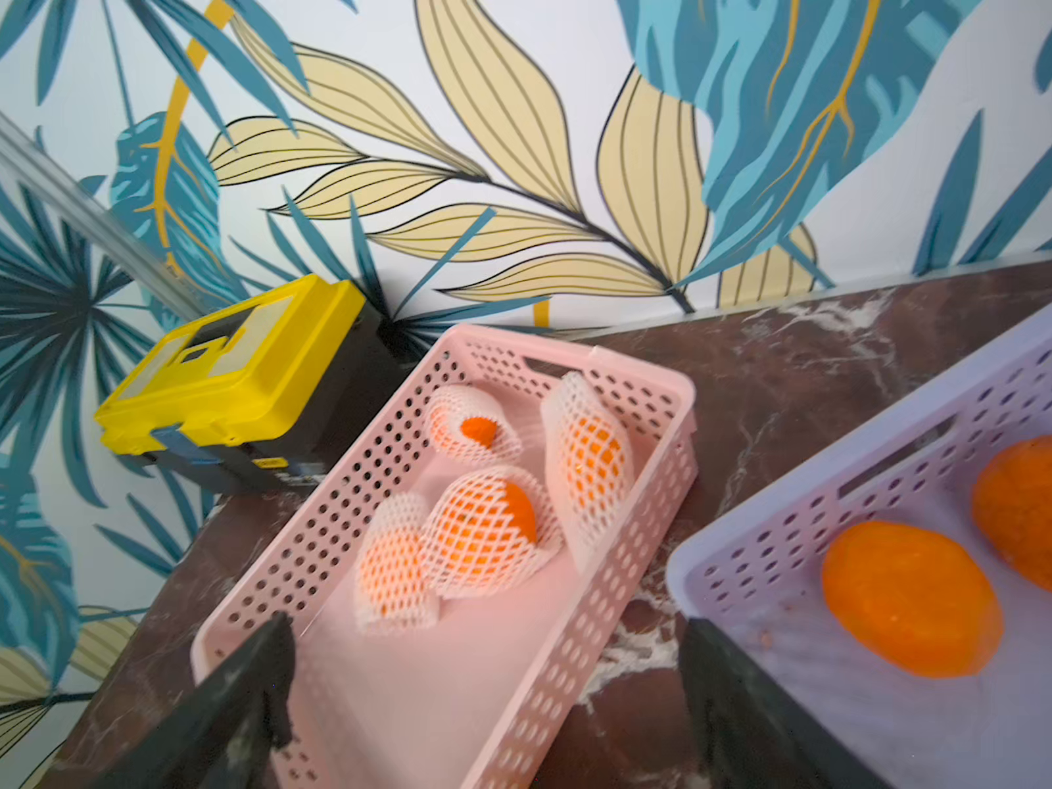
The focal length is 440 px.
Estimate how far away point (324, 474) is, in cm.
46.0
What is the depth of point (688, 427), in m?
0.279
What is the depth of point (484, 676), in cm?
30.6
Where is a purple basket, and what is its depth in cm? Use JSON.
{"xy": [863, 699], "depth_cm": 21.5}
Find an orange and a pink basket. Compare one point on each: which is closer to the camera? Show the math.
Orange: pixel (911, 598), depth ≈ 19.7 cm
Pink basket: pixel (442, 705), depth ≈ 30.8 cm
Depths: 19.7 < 30.8
Answer: orange
